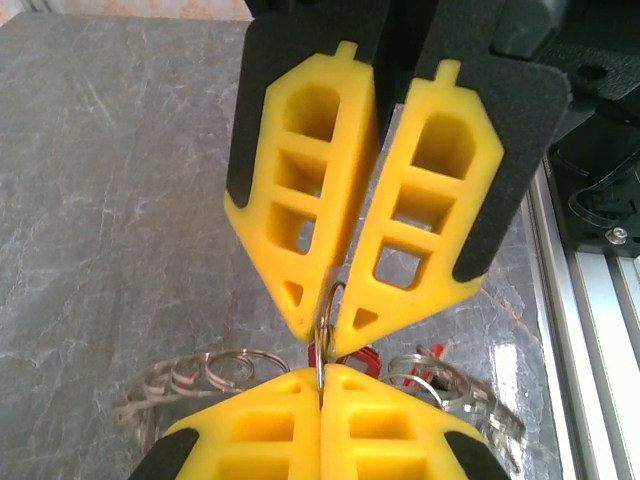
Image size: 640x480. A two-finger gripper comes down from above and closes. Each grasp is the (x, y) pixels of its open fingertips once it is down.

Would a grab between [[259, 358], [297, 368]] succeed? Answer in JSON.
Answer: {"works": false, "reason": "finger_hits_object"}

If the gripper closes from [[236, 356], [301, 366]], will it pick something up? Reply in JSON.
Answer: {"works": false, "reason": "finger_hits_object"}

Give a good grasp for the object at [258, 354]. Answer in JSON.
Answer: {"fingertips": [[248, 391], [286, 334]]}

